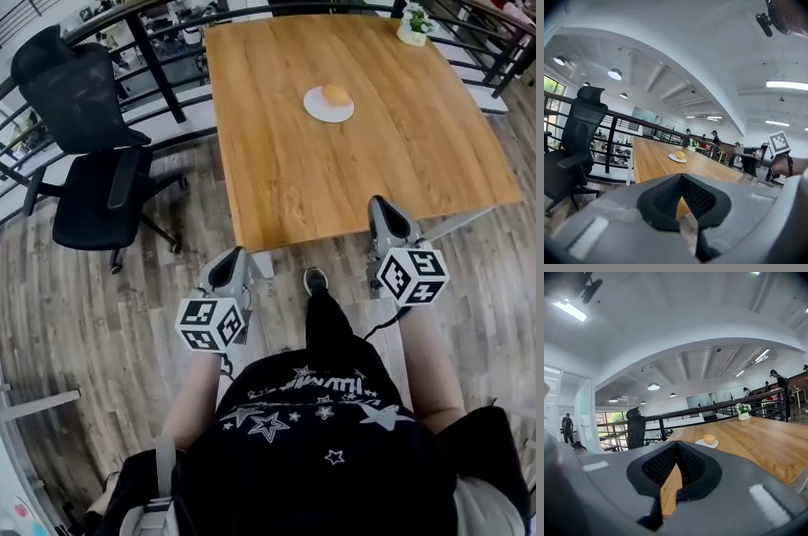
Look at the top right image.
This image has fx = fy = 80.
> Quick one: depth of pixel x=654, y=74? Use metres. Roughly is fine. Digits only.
3.69
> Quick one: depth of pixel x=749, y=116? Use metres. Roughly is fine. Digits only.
3.70
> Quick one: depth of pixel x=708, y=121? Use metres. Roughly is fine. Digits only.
5.83
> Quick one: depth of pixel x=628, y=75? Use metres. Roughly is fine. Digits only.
3.91
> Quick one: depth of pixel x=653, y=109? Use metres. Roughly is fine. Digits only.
6.18
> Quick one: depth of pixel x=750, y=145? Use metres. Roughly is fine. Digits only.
3.67
